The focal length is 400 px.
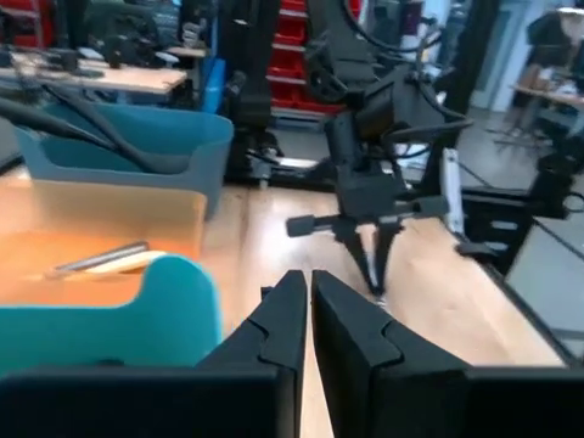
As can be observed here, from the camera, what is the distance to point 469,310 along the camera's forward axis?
0.453 m

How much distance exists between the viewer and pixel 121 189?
46.0 centimetres

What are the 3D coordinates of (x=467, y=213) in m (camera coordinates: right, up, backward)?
(0.321, 0.010, -0.737)

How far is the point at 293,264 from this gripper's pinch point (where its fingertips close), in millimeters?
379

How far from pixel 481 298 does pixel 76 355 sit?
43.4 cm

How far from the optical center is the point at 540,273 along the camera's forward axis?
2.317m

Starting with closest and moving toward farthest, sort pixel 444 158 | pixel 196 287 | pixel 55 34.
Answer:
pixel 196 287 < pixel 444 158 < pixel 55 34

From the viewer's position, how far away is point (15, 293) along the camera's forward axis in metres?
0.299

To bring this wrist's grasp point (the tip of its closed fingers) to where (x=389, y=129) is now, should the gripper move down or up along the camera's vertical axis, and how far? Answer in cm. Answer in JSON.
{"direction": "up", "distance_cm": 10.9}

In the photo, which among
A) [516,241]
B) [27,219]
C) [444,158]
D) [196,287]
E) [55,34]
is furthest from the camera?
[55,34]

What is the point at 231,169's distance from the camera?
0.693 meters

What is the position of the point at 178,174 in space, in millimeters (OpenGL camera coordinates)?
(-152, 59, -518)

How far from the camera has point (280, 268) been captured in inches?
18.68

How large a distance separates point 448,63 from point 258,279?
479mm

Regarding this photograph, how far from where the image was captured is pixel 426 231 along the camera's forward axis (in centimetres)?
63.0

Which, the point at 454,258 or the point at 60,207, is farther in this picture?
the point at 454,258

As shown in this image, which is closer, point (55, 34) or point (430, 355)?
point (430, 355)

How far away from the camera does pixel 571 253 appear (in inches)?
102.35

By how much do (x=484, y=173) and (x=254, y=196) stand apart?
12.053 ft

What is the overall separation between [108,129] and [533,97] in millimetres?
4549

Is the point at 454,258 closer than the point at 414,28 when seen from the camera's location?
Yes

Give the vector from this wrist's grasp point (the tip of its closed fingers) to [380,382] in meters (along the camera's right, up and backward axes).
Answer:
(0.008, -0.003, 0.054)

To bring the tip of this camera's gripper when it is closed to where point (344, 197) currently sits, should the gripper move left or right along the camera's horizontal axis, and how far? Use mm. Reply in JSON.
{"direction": "right", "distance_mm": 51}

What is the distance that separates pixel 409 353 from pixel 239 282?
387 mm

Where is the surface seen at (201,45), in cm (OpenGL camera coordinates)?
(-81.4, 155.0, -349.0)

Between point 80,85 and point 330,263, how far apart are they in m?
1.756

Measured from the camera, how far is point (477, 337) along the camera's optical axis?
0.413 metres
